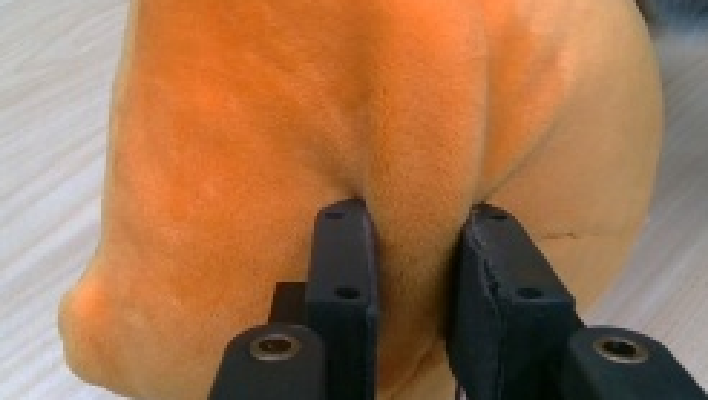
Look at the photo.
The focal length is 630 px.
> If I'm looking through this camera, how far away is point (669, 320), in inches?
7.2
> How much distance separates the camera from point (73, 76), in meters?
0.259
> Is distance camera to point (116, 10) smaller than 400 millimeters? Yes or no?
yes
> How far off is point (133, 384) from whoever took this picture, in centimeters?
10.1
